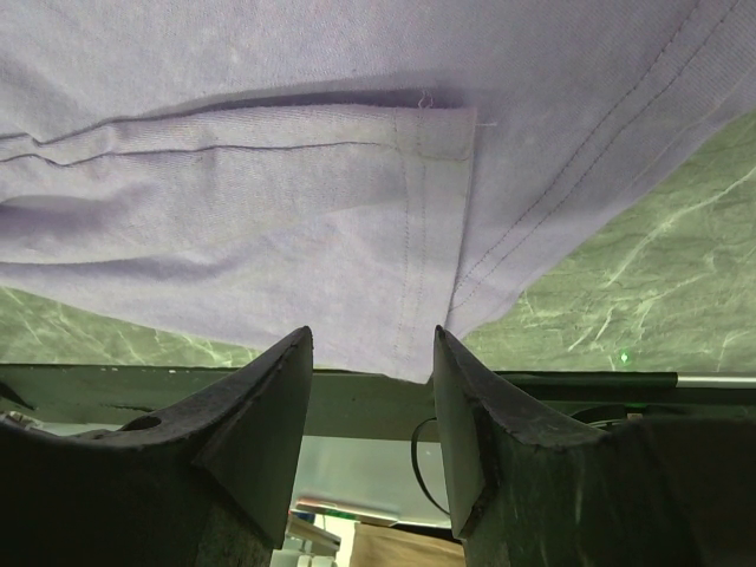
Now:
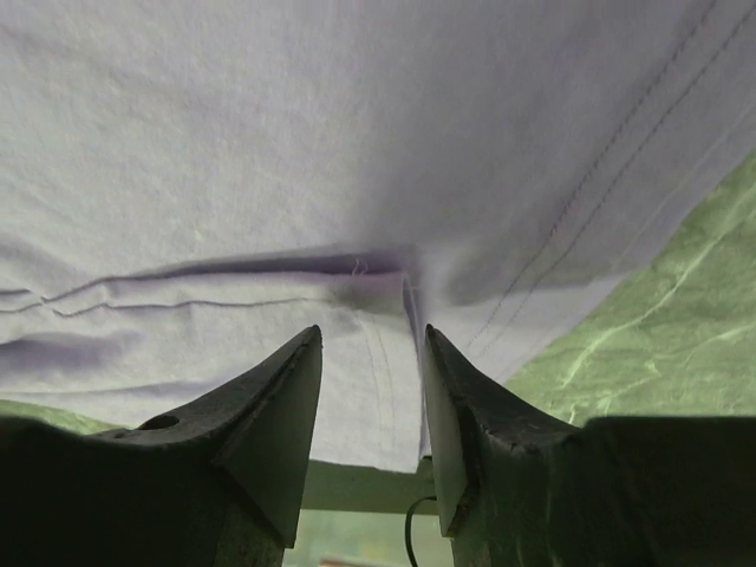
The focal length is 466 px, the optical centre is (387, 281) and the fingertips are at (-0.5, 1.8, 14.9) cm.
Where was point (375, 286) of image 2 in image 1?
[440, 124]
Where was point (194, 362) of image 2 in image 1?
[212, 224]
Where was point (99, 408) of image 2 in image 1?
[91, 295]
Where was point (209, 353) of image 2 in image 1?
[231, 213]
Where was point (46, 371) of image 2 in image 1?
[35, 236]
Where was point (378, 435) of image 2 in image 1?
[396, 336]
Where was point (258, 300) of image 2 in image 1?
[297, 142]
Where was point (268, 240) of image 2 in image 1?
[319, 64]
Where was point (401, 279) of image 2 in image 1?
[470, 117]
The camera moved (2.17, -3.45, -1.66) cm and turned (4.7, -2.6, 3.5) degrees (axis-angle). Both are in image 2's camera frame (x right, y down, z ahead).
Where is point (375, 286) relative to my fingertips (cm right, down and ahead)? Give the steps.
Match in image 1: (440, 124)
Lens distortion: small
With the camera's turn undone = (440, 124) rotated by (-4.7, 2.6, -3.5) degrees = (452, 161)
Parallax in y = 161 − 286 = -125 px
Pixels from centre = 161 − 281 = -120 px
Depth = (focal length × move down − pixels from centre × move ahead) ÷ parallax = (466 × (-3.45) − (-120) × (-1.66)) ÷ (-125) = (-1607.7 − 199.2) ÷ (-125) = -1806.9 ÷ (-125) = 14.5 cm
Right of the camera = (x − centre x) × depth ÷ focal length = (375 − 387) × 14.5 ÷ 466 = -0.4 cm
Down from the camera = (y − centre y) × depth ÷ focal length = (286 − 281) × 14.5 ÷ 466 = 0.2 cm
From the fingertips = (right, down, depth) − fingertips = (-0.4, 0.2, 14.5) − (-0.5, 1.8, 14.9) = (0.1, -1.6, -0.4) cm
Would the fingertips close on that exact spot? maybe
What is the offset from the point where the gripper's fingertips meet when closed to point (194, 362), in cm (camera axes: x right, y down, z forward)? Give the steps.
Match in image 1: (212, 224)
Lens distortion: small
With the camera's turn undone = (212, 224) rotated by (-4.7, 2.6, -3.5) degrees = (235, 273)
Parallax in y = 273 − 362 = -89 px
Pixels from centre = 273 − 281 = -8 px
Depth = (focal length × move down − pixels from centre × move ahead) ÷ parallax = (466 × (-3.45) − (-8) × (-1.66)) ÷ (-89) = (-1607.7 − 13.28) ÷ (-89) = -1620.98 ÷ (-89) = 18.2 cm
Right of the camera = (x − centre x) × depth ÷ focal length = (194 − 387) × 18.2 ÷ 466 = -7.5 cm
Down from the camera = (y − centre y) × depth ÷ focal length = (362 − 281) × 18.2 ÷ 466 = 3.2 cm
From the fingertips = (right, down, depth) − fingertips = (-7.5, 3.2, 18.2) − (-0.5, 1.8, 14.9) = (-7.0, 1.4, 3.3) cm
Would the fingertips close on that exact spot? no
